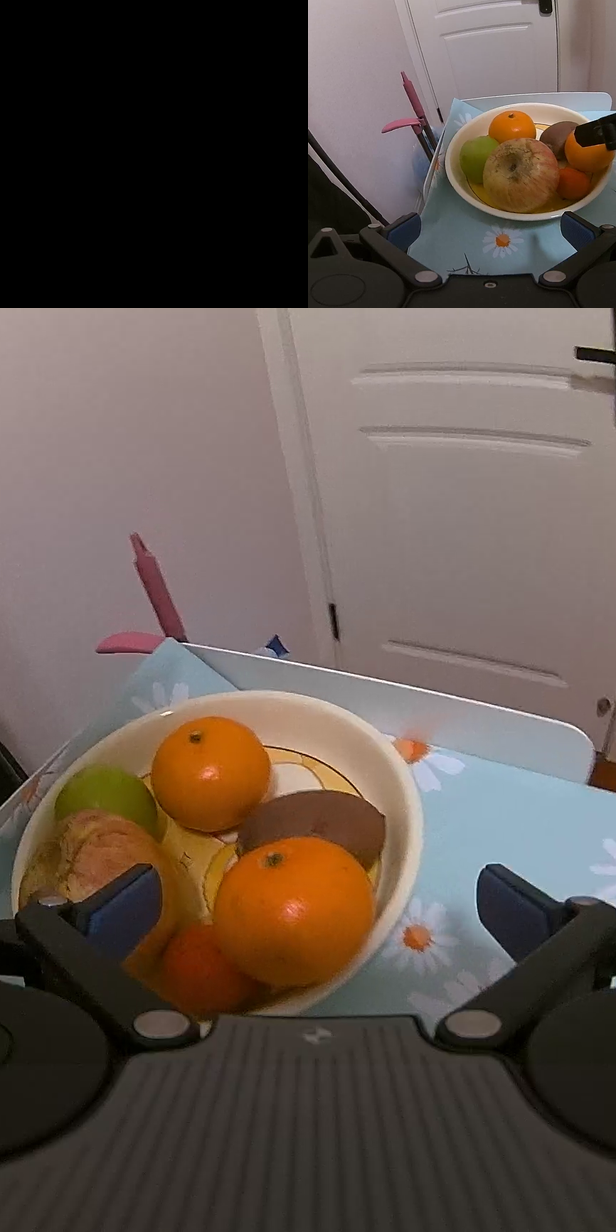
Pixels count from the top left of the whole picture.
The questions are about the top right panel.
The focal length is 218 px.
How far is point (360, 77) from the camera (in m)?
0.697
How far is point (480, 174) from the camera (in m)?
0.239
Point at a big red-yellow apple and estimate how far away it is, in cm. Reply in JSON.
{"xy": [521, 175], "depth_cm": 18.2}
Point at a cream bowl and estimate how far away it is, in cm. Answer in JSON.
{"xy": [552, 109], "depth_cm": 31.4}
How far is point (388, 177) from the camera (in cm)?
90.5
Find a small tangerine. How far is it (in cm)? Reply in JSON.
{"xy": [573, 183], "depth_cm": 20.8}
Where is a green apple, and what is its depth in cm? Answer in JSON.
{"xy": [477, 158], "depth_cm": 23.5}
